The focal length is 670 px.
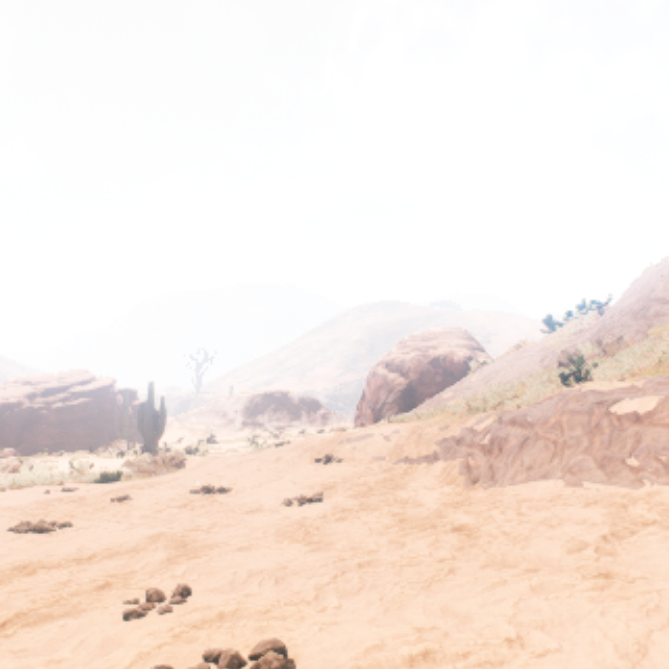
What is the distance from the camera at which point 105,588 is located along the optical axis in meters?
5.05

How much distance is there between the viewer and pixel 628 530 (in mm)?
5548

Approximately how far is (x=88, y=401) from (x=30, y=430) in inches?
147

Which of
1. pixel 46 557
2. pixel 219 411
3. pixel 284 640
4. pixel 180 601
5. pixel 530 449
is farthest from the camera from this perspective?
pixel 219 411

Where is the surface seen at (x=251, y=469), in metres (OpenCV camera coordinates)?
(-1.55, 2.48, 12.27)

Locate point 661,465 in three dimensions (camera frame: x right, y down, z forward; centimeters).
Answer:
(340, 137, 709)

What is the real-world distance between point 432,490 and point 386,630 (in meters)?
5.13

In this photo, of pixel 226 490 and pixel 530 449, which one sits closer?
pixel 530 449

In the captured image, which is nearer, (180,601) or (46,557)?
(180,601)

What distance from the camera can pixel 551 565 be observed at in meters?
4.95

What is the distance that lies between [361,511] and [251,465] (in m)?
5.60

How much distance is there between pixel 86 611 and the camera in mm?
4506

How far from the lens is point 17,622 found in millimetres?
4337

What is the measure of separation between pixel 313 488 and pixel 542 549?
445 centimetres

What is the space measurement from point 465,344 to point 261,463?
16.6 meters

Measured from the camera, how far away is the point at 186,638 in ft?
12.5

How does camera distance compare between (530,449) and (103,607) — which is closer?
(103,607)

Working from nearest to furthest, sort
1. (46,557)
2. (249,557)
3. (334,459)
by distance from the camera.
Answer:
(249,557)
(46,557)
(334,459)

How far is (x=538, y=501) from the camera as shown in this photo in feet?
23.6

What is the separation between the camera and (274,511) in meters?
8.00

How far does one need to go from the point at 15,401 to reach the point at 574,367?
34.2m

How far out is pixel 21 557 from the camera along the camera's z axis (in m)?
6.35

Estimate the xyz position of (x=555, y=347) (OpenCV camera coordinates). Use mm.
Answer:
(4978, 288, 15251)
